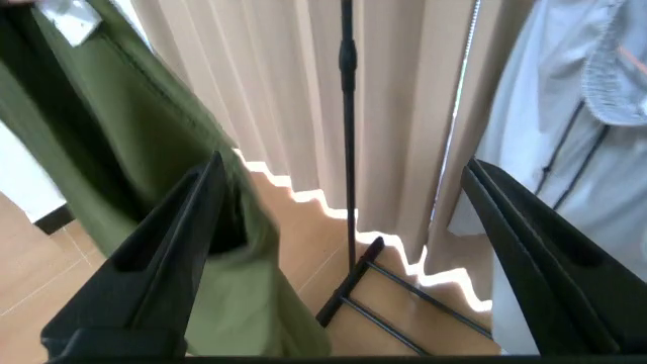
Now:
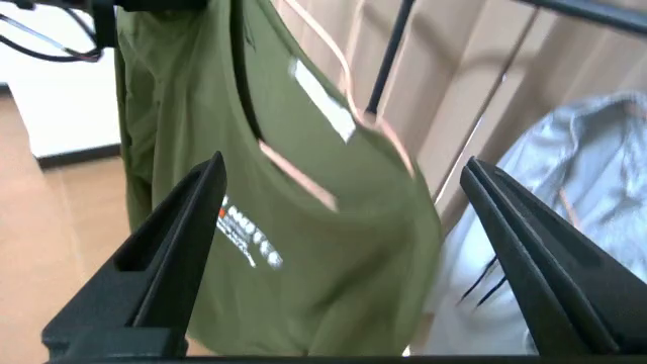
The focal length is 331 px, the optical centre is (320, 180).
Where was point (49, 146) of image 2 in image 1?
[42, 208]
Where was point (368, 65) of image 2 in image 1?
out of view
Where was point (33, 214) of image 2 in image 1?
[59, 279]
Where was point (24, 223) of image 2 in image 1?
[54, 290]
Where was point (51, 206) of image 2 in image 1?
[71, 265]
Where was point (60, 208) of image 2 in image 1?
[80, 263]
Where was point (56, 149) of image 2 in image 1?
[51, 208]
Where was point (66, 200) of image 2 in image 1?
[83, 254]
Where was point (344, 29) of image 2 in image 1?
out of view
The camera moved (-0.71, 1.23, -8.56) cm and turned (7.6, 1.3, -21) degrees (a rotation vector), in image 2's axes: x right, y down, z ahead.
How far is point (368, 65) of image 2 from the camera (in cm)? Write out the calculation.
Match in image 1: out of view, so can't triangulate
Estimated depth ≈ 82.3 cm
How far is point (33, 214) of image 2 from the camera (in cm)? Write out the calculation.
Match in image 1: (59, 279)
Lens distortion: small
With the camera's turn undone = (59, 279) rotated by (-7.6, -1.3, 21) degrees = (11, 221)
Shift in x = 11 - 33 = -22 px
Pixels from centre = 11 - 320 = -309 px
Depth = (focal length × move right - pixels from centre × move ahead) / shift = (331 × (-0.71) - (-309) × (-8.56)) / (-22) = (-235.01 - 2645.04) / (-22) = -2880.05 / (-22) = 130.9 cm
